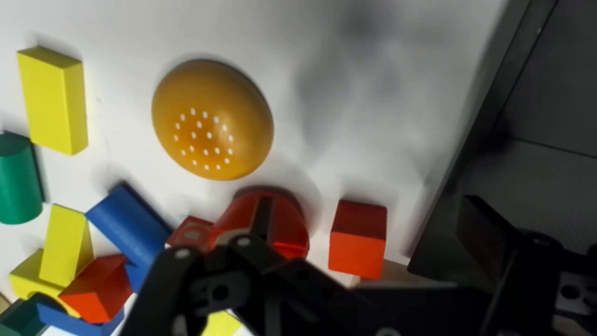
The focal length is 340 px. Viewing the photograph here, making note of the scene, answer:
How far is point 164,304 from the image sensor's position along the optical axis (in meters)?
0.09

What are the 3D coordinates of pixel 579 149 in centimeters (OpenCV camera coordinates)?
(12.3, -0.9, 15.1)

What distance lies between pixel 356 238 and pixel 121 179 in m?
0.16

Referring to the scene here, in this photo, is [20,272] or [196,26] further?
[20,272]

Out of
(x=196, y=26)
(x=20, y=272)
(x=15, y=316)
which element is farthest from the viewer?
(x=15, y=316)

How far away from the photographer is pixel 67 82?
183 millimetres

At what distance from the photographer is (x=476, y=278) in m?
0.20

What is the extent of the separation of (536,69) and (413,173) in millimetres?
68

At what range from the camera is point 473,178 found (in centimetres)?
16.8

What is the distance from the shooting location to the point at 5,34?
188 mm

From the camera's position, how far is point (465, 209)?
0.508ft

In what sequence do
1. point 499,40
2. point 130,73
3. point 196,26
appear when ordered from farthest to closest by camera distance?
point 130,73 > point 196,26 > point 499,40

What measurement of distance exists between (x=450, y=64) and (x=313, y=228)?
117mm

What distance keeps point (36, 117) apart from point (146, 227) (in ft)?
0.29

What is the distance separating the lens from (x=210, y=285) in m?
0.11

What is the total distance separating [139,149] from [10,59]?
0.09 meters

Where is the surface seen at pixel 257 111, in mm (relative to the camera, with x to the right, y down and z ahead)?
(-21, -28, 166)

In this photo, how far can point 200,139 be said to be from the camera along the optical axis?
16.8 centimetres

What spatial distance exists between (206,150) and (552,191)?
6.61 inches

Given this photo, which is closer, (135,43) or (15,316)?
(135,43)

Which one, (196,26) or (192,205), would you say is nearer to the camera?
(196,26)

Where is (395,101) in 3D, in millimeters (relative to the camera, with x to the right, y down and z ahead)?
(44, -32, 160)

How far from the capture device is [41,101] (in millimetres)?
191
